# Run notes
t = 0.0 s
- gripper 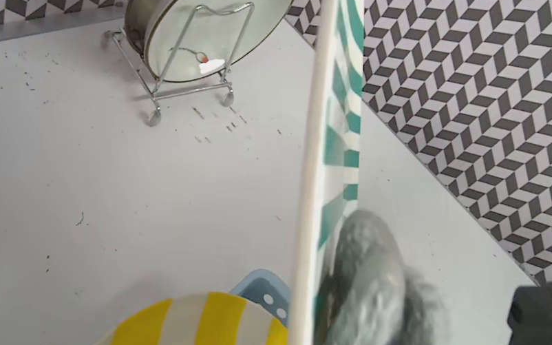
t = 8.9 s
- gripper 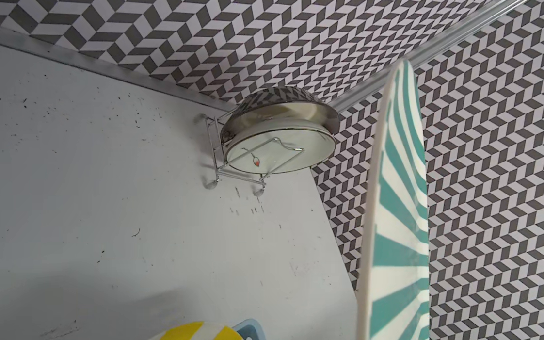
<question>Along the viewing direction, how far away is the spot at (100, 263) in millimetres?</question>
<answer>392</answer>
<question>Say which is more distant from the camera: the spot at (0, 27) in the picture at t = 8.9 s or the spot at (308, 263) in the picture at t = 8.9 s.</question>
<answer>spot at (308, 263) in the picture at t = 8.9 s</answer>
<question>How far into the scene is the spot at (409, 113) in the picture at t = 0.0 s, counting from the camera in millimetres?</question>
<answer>765</answer>
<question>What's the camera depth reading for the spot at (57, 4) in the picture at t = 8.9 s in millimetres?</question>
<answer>410</answer>
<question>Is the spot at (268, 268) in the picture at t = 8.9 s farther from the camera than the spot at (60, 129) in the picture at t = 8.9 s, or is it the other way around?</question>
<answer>spot at (268, 268) in the picture at t = 8.9 s</answer>
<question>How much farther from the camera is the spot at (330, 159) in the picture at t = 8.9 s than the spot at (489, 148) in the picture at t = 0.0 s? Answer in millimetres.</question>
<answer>130</answer>
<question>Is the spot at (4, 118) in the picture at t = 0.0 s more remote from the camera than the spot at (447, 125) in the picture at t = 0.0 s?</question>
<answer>nope</answer>
